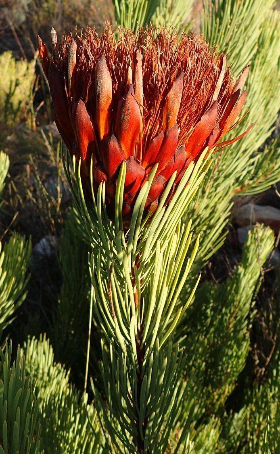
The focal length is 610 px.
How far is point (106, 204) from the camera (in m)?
0.297
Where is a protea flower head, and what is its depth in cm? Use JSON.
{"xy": [139, 104], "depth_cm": 27.2}
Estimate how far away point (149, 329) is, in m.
0.317
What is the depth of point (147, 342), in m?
0.321
